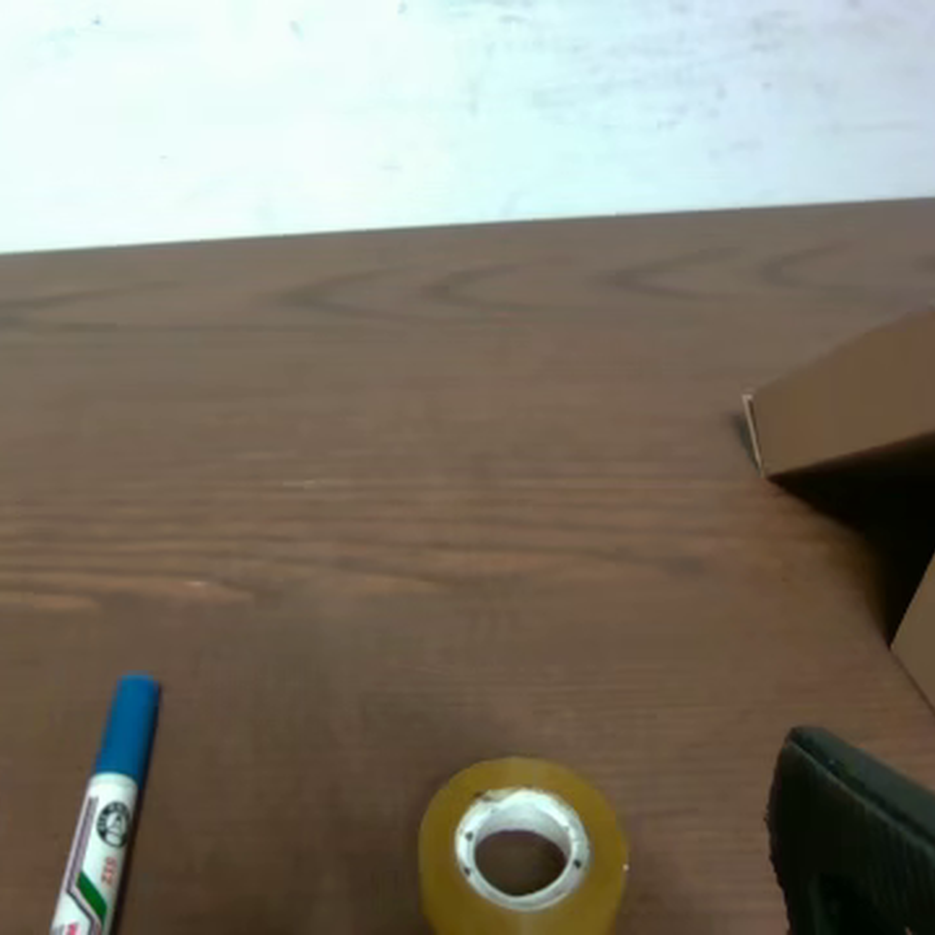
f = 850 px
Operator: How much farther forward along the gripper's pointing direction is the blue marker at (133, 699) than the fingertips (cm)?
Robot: 14.6 centimeters
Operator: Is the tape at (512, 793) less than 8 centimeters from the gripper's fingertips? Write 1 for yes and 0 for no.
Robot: 0
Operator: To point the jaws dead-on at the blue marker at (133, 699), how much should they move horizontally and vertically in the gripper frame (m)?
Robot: Left by 0.078 meters, down by 0.119 meters
